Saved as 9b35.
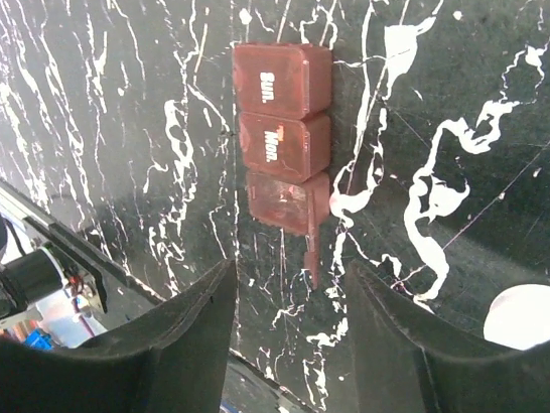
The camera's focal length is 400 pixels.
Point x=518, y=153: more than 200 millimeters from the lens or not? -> Nope
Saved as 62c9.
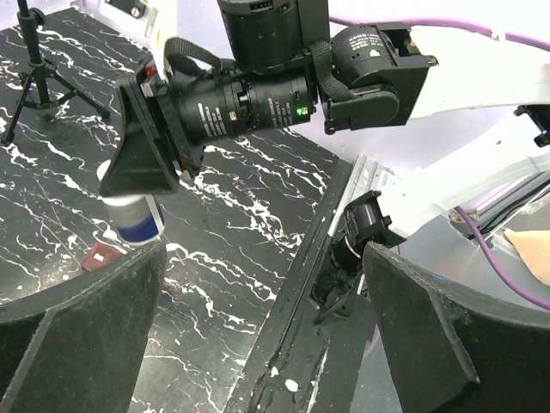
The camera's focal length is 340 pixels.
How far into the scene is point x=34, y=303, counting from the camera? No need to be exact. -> About 80 millimeters from the camera.
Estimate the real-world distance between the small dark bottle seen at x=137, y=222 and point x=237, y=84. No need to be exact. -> They're about 177 millimeters apart.
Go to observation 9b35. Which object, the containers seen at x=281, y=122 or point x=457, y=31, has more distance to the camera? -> I think the containers seen at x=281, y=122.
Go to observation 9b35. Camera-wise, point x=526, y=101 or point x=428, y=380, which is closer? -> Point x=428, y=380, I think.
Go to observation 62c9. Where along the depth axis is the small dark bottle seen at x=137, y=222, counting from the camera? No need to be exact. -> Looks like 344 millimeters.
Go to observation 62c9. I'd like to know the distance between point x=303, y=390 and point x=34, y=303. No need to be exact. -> Around 437 millimeters.
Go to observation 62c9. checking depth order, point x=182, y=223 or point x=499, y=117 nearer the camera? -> Should be point x=182, y=223.
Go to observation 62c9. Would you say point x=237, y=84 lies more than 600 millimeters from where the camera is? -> Nope
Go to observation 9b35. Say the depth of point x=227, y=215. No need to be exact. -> Maybe 263 millimeters.
